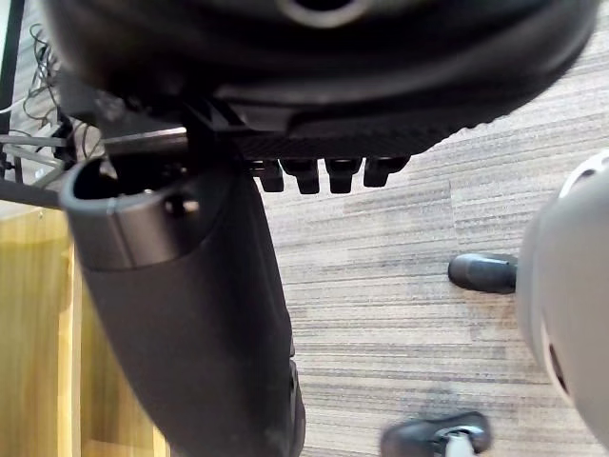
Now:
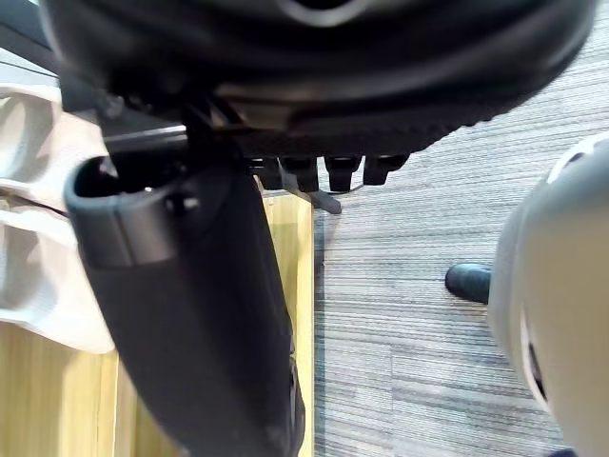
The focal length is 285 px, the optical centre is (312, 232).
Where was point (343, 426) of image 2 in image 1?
hidden
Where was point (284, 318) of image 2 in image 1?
on the gripper
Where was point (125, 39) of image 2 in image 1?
on the gripper
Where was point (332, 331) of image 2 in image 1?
hidden
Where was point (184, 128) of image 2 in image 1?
on the gripper
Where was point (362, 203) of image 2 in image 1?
hidden
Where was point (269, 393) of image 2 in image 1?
on the gripper
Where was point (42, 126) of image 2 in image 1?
out of view
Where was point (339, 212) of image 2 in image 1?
hidden
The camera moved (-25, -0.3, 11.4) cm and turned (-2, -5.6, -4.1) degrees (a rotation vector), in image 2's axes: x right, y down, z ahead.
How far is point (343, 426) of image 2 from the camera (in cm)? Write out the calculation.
Match in image 1: hidden, so can't triangulate
Depth by eye ≈ 56.1 cm
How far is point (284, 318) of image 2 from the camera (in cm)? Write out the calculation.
Match in image 1: it moves with the camera, so can't triangulate
Depth by eye ≈ 7.6 cm
